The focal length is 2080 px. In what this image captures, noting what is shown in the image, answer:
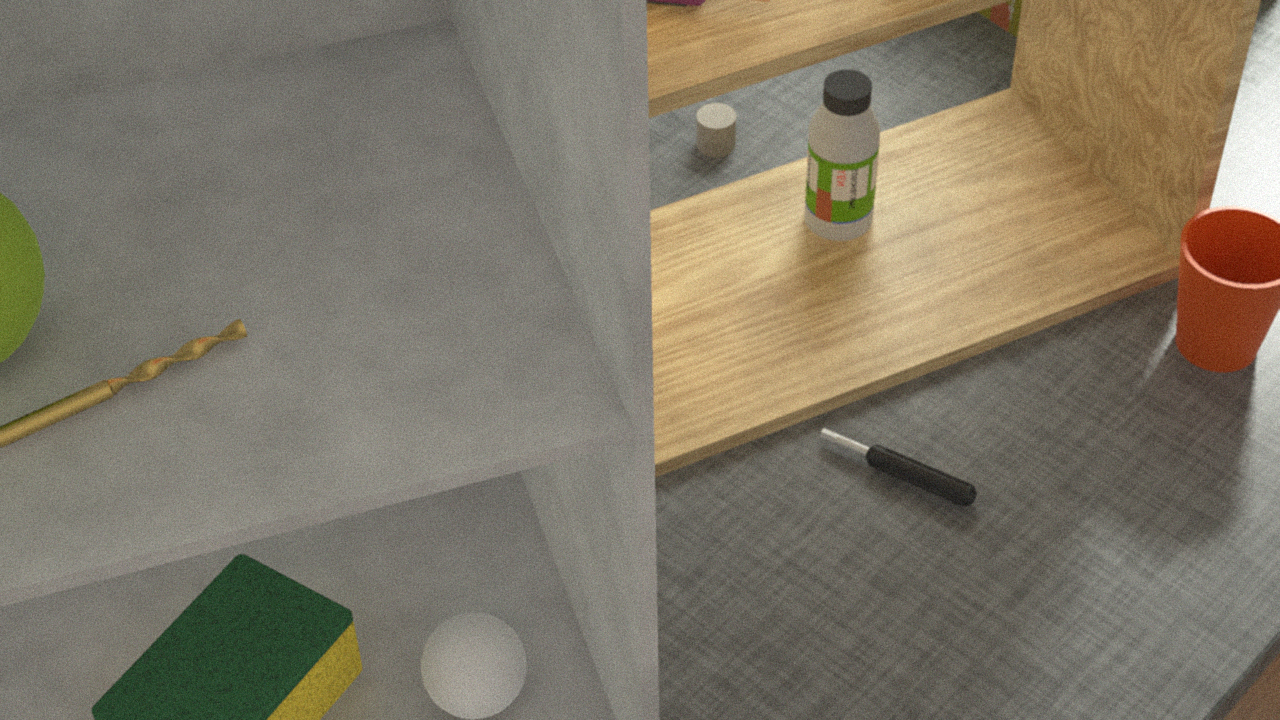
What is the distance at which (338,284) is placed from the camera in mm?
716

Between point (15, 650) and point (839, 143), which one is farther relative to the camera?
point (839, 143)

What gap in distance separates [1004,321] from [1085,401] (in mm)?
73

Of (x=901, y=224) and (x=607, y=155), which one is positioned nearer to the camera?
(x=607, y=155)

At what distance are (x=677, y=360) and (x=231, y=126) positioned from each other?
1.781 feet

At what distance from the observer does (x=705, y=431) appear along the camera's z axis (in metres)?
1.241

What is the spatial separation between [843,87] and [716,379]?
0.198 m

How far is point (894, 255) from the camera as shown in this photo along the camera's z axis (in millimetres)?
1343

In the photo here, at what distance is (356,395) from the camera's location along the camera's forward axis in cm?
68.0

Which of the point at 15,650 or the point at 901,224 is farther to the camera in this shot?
the point at 901,224

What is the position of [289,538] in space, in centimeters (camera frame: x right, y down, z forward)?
(-15.5, 7.9, 91.8)

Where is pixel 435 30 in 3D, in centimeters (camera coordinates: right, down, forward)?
(-8.0, -12.9, 81.4)

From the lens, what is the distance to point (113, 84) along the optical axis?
790 millimetres

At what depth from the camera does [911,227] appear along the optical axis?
1.361m

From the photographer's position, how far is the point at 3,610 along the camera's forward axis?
2.931ft

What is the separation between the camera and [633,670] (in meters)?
0.781

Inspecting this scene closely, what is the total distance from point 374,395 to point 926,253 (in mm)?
722
